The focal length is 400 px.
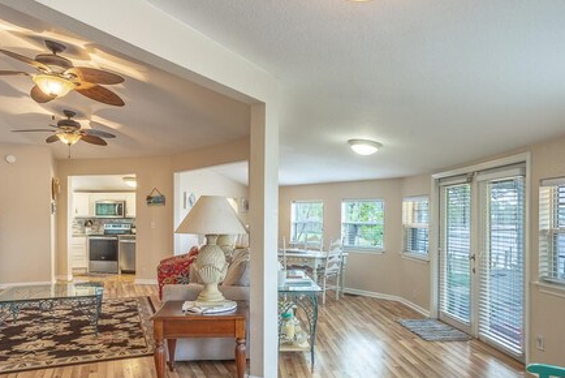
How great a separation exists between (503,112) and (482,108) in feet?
0.56

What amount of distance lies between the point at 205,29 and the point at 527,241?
3.31 meters

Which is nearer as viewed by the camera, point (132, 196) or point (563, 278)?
point (563, 278)

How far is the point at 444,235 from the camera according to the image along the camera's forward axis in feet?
17.1

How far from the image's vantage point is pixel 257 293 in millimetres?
2636

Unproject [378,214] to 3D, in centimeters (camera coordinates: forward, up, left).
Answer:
(673, -44, -162)

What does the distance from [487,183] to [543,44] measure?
9.14ft

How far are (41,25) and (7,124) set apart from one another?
12.6 ft

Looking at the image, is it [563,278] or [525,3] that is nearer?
[525,3]

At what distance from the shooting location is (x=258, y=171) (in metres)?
2.69

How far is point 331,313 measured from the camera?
5349mm

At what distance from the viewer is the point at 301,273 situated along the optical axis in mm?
4447

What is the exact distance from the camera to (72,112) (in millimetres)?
5029

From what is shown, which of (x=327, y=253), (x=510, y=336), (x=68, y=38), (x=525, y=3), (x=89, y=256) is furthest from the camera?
(x=89, y=256)

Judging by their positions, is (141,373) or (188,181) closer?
(141,373)

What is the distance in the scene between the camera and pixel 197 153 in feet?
20.9

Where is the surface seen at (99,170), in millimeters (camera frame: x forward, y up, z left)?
(7442, 343, 3442)

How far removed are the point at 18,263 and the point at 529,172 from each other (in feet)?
24.4

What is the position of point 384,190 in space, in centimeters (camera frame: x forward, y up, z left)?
(658, -4, -168)

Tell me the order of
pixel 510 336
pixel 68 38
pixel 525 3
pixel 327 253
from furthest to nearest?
pixel 327 253, pixel 510 336, pixel 68 38, pixel 525 3

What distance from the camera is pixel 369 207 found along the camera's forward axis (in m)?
6.87

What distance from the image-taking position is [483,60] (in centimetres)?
209

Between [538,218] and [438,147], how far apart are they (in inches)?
42.9
